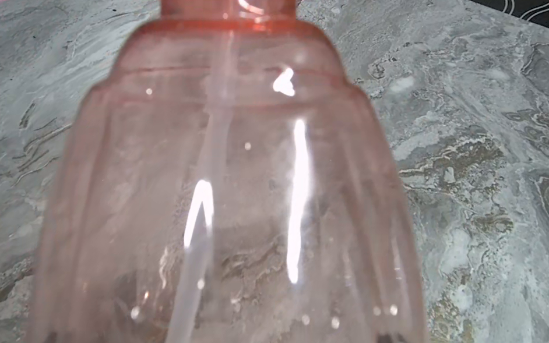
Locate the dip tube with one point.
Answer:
[195, 229]

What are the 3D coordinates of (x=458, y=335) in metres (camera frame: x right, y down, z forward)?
(0.104, 0.087, 0.249)

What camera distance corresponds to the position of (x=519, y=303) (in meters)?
0.271

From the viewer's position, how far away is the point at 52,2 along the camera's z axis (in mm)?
328

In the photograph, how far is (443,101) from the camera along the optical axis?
371mm

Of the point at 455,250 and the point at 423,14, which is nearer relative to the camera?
the point at 455,250

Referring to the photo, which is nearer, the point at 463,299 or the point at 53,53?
the point at 463,299

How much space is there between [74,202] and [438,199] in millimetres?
280

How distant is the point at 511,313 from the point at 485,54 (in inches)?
10.53

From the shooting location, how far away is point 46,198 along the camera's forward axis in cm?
22.9

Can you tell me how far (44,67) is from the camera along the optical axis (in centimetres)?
28.4

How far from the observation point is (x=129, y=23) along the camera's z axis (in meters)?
0.335

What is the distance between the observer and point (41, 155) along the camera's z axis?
244 millimetres

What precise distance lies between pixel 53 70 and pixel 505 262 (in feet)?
1.147

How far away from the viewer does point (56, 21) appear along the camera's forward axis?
31.5cm

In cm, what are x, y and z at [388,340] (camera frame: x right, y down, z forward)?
(2.2, 3.1, 8.4)

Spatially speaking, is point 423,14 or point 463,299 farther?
point 423,14

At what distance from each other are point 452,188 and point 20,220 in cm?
29.8
